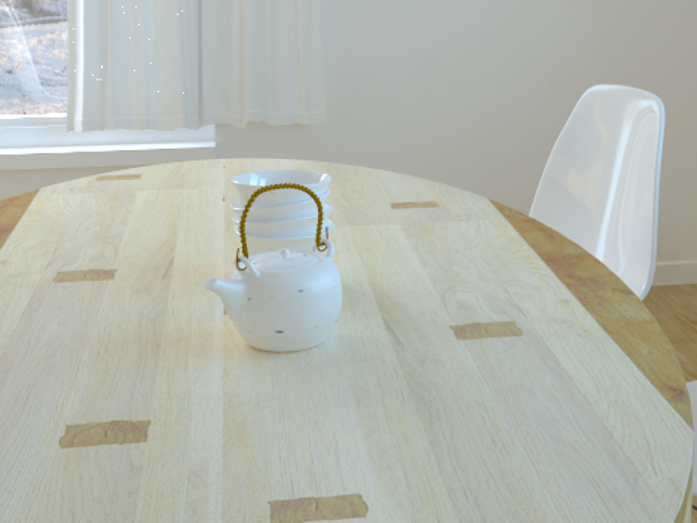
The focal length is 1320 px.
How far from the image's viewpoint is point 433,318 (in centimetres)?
184

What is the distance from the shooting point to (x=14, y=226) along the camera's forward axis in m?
2.43

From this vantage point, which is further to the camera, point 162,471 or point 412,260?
point 412,260

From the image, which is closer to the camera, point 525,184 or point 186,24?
point 186,24

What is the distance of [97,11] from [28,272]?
204 centimetres

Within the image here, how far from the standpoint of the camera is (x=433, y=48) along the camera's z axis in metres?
4.20

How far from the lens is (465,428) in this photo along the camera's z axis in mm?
1470

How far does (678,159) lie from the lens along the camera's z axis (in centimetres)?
437

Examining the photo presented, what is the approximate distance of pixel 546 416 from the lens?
1.49 meters

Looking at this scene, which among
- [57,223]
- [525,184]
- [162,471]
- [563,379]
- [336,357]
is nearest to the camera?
[162,471]

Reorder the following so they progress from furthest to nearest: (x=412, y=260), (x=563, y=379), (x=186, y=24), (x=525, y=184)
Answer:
(x=525, y=184), (x=186, y=24), (x=412, y=260), (x=563, y=379)

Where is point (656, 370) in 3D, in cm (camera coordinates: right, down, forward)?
(38, 13, 162)

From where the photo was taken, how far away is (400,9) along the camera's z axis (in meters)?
4.16

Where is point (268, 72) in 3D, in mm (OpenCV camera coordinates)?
(-251, -587, 4091)

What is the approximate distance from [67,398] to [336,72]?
2715 millimetres

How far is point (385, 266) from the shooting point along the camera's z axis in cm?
211

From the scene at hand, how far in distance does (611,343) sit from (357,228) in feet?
2.41

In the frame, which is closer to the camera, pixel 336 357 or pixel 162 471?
pixel 162 471

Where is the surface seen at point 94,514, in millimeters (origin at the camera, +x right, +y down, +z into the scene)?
(-235, 233, 1310)

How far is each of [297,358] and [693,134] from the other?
297 cm

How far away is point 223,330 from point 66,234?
0.65m

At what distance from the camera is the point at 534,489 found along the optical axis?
132cm

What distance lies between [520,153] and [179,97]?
1.13 meters
